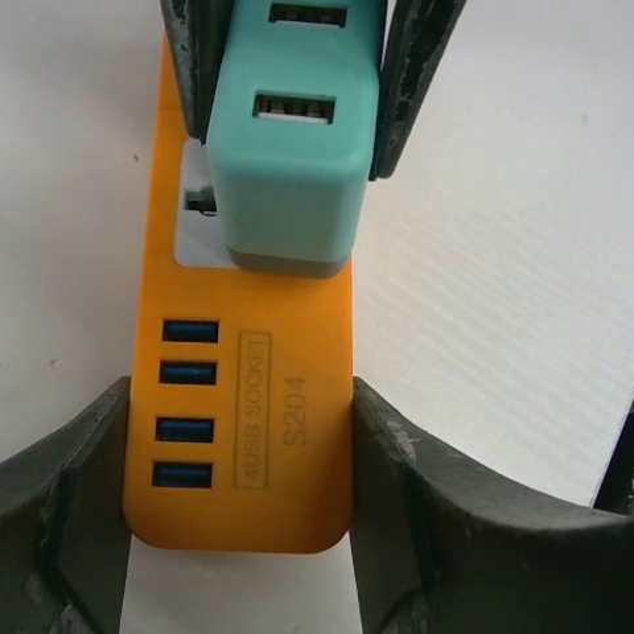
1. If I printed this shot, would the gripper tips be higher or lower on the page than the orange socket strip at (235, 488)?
higher
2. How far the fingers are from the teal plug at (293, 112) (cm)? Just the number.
8
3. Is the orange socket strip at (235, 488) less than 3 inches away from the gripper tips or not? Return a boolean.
true
